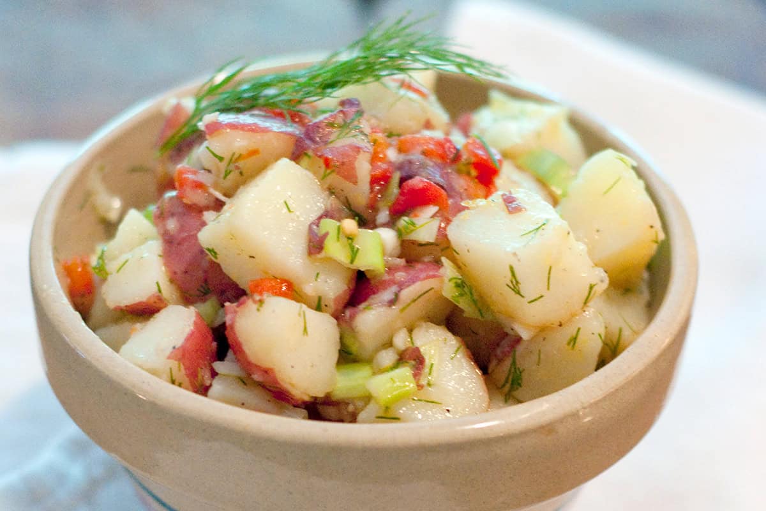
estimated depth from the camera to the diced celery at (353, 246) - 26 cm.
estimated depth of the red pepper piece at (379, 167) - 28 cm.
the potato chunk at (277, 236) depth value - 27 cm.
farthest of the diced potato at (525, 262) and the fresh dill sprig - The fresh dill sprig.
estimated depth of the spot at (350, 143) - 28 cm.
